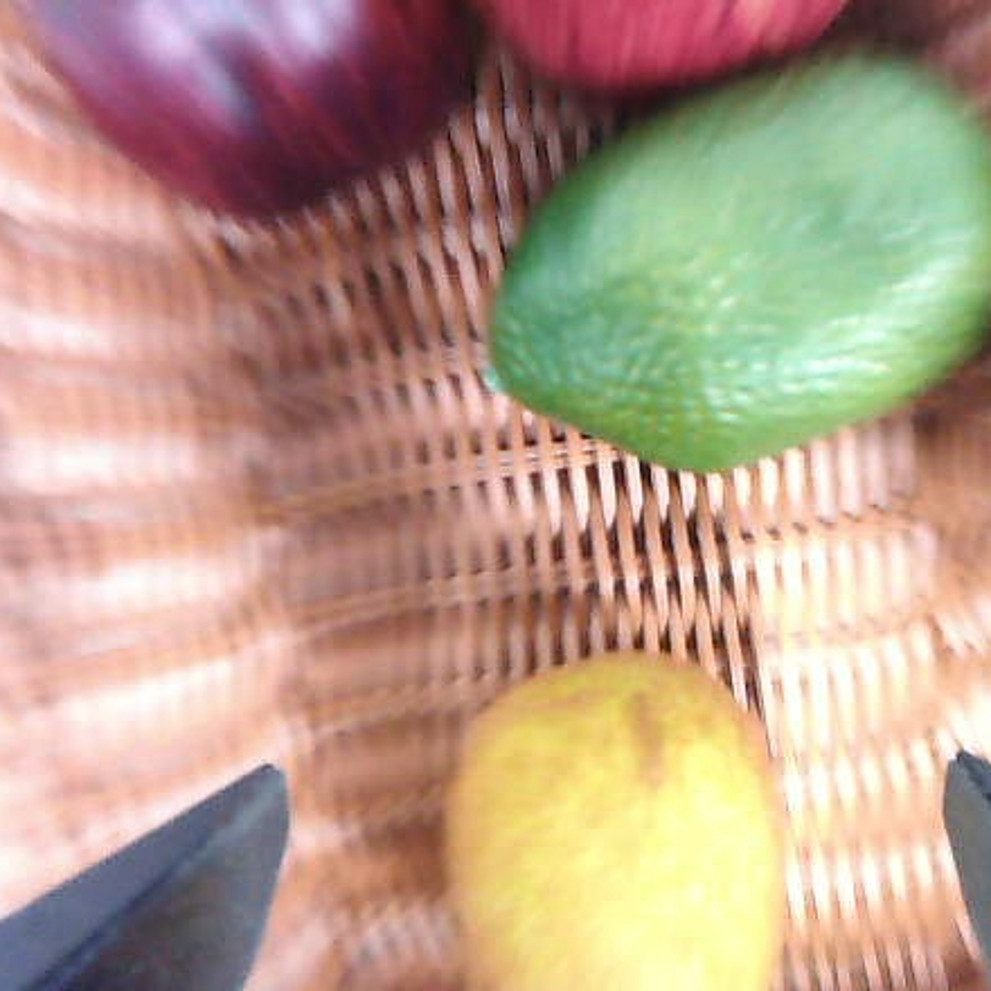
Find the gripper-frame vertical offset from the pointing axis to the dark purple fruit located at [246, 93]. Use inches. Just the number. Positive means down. -3.1
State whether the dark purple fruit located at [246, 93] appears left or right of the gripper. left
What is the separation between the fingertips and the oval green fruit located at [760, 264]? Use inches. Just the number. 2.9
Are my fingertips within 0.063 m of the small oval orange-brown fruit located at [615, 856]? Yes.
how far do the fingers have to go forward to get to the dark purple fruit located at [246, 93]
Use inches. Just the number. 2.2
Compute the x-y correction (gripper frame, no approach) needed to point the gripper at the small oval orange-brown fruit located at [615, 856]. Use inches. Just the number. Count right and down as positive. -0.1, 1.1
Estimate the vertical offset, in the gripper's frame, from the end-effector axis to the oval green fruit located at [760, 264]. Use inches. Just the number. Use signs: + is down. -2.2
